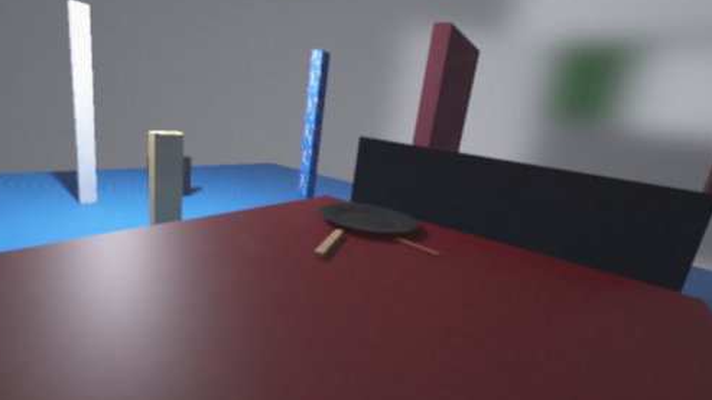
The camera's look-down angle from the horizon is 12°.
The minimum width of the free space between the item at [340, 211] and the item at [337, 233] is 1.9cm.
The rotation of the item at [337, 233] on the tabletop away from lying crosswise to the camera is 78°.
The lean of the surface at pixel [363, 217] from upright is 89°.
